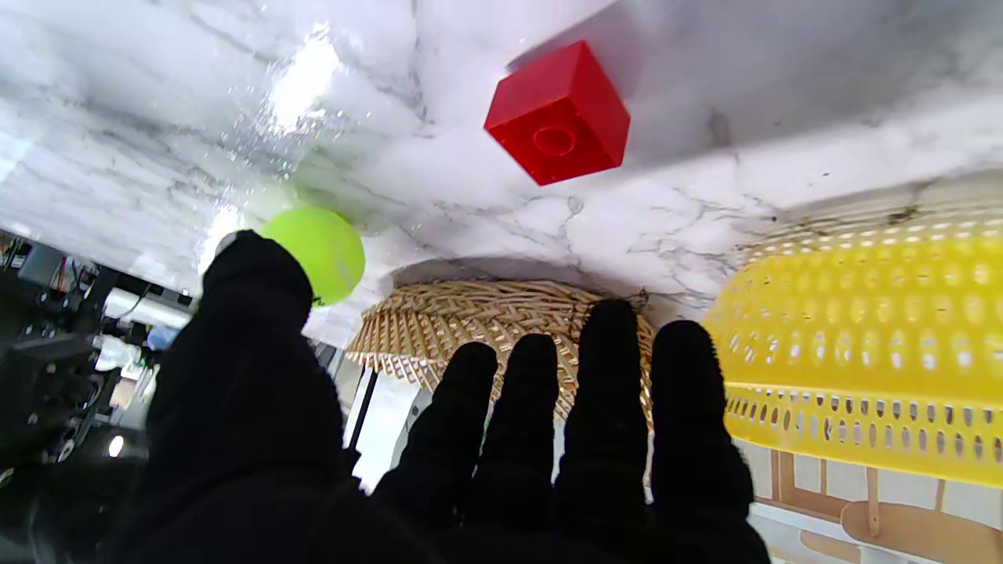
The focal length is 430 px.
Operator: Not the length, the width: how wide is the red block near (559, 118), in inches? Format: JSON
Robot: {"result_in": 1.4}
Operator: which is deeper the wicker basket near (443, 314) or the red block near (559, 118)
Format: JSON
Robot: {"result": "wicker basket"}
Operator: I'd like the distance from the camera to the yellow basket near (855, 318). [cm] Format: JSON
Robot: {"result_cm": 14.3}
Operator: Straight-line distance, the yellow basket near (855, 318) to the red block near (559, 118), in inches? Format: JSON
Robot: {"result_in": 4.7}
